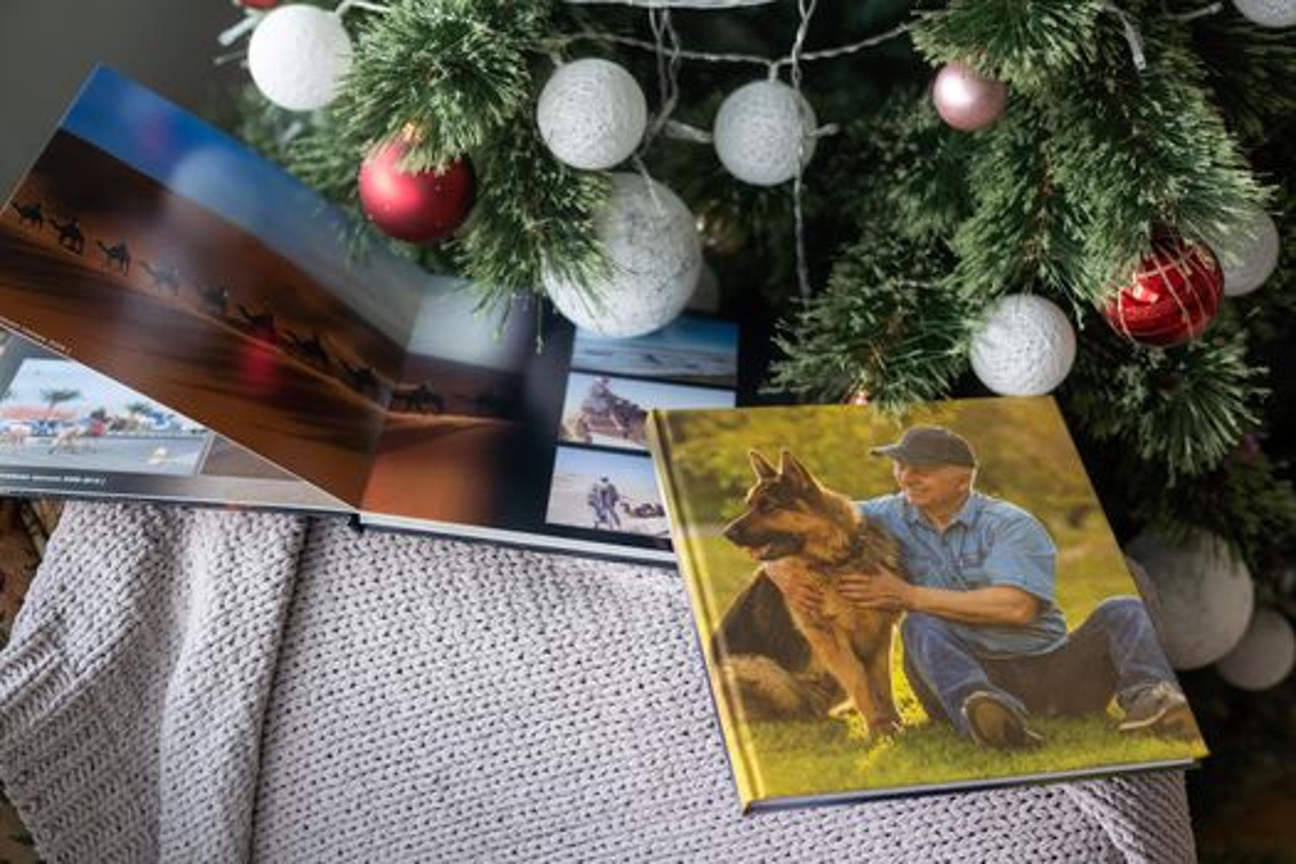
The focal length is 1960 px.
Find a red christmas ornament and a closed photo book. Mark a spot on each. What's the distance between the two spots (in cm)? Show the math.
Red christmas ornament: pixel (1168, 294), depth ≈ 94.0 cm
Closed photo book: pixel (909, 601), depth ≈ 92.8 cm
Offset across the image ≈ 19.3 cm
Depth offset = 94.0 - 92.8 = 1.2 cm
Distance = √(offset across the image² + depth offset²) = √(19.3² + 1.2²) = 19.3 cm
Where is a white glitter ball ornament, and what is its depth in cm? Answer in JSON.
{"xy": [635, 262], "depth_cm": 102.2}
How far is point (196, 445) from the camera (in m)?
1.000
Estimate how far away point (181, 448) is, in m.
0.998
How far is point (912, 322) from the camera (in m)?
1.018
